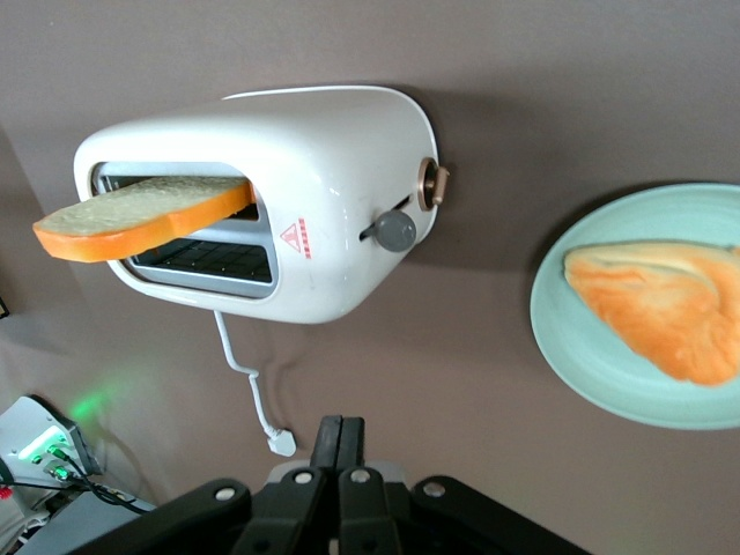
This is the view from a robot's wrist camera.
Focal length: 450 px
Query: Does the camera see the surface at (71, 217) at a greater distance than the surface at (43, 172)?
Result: No.
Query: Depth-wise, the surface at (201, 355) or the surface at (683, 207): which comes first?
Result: surface at (683, 207)
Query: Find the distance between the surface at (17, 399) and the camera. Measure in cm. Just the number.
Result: 100.1
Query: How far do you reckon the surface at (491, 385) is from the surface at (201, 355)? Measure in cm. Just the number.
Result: 40.1
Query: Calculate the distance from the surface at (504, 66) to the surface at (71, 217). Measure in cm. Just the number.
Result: 29.3
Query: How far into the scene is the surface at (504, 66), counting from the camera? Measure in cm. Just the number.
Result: 31.1
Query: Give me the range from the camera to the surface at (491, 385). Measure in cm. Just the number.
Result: 43.8
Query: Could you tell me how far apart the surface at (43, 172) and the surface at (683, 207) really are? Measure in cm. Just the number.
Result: 71.5
